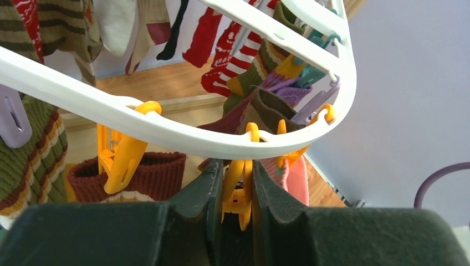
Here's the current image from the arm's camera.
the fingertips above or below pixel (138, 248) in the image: above
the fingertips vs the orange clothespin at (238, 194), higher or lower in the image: higher
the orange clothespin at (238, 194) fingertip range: 19 millimeters
